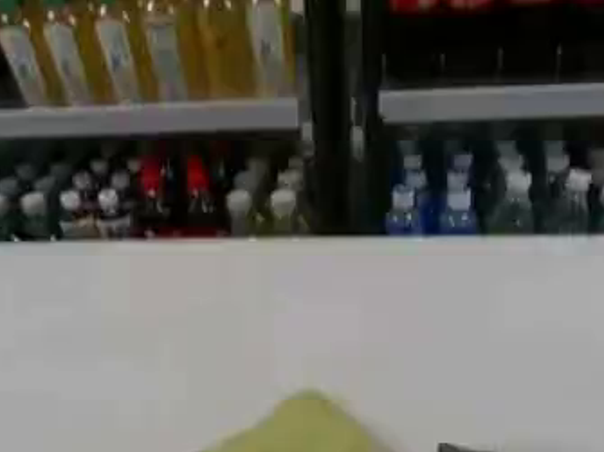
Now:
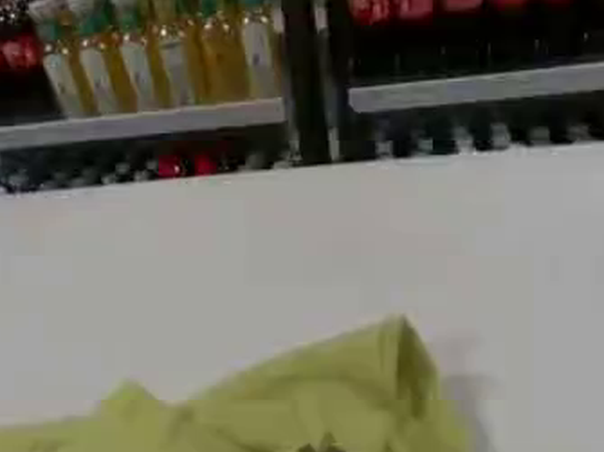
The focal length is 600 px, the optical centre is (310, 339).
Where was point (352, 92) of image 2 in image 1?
[383, 97]
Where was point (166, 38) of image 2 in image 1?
[153, 15]
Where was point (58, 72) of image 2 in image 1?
[17, 50]
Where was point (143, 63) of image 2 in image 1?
[123, 45]
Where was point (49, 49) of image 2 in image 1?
[6, 20]
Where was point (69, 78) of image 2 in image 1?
[31, 58]
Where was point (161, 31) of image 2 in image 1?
[147, 5]
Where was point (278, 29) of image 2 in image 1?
[295, 11]
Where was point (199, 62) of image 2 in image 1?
[194, 47]
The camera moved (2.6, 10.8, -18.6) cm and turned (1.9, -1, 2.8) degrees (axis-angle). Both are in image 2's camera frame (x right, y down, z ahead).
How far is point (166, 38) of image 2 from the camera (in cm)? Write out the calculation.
Match in image 1: (153, 15)
Lens distortion: small
Without the rotation = (153, 15) rotated by (-1.9, 1, -2.8) degrees = (152, 49)
Parallax in x = 152 - 166 = -14 px
Pixels from centre = 152 - 310 = -158 px
Depth = (focal length * move right - pixels from centre * move ahead) / parallax = (600 * 2.6 - (-158) * (-18.6)) / (-14) = (1560 - 2938.8) / (-14) = -1378.8 / (-14) = 98.5 cm
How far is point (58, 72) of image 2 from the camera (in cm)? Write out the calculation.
Match in image 1: (17, 50)
Lens distortion: small
Without the rotation = (17, 50) rotated by (-1.9, 1, -2.8) degrees = (21, 90)
Parallax in x = 21 - 58 = -37 px
Pixels from centre = 21 - 310 = -289 px
Depth = (focal length * move right - pixels from centre * move ahead) / parallax = (600 * 2.6 - (-289) * (-18.6)) / (-37) = (1560 - 5375.4) / (-37) = -3815.4 / (-37) = 103.1 cm
